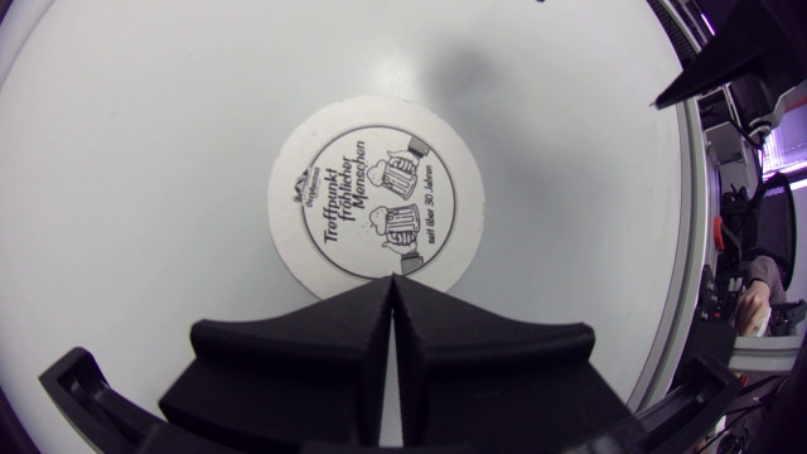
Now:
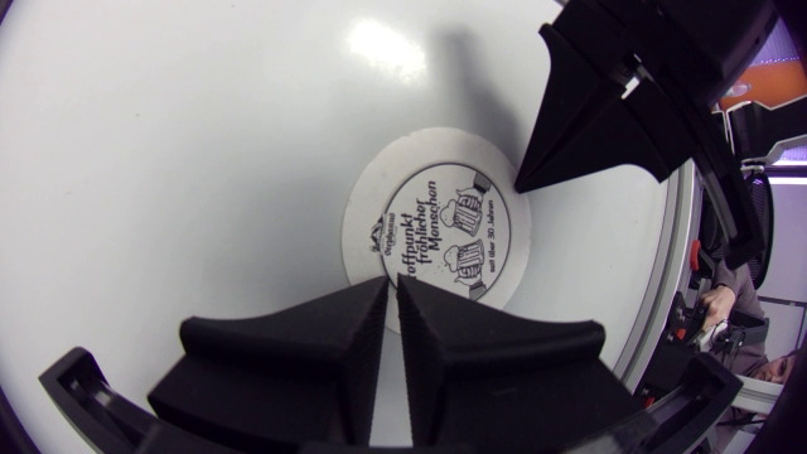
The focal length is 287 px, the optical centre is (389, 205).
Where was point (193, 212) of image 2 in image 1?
[223, 123]
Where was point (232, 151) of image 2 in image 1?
[264, 79]
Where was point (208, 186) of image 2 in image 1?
[240, 103]
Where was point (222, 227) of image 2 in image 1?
[245, 134]
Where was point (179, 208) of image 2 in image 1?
[211, 120]
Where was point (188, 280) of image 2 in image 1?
[203, 181]
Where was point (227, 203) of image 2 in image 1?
[253, 116]
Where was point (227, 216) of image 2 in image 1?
[252, 125]
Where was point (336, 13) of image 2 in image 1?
out of view
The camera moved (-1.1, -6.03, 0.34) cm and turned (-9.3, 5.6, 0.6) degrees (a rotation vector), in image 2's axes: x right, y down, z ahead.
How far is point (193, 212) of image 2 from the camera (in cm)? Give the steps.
In image 1: (223, 123)
Lens distortion: too large to triangulate
Depth ≈ 9.9 cm
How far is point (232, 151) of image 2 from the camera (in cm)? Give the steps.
In image 1: (264, 79)
Lens distortion: too large to triangulate
Depth ≈ 10.4 cm
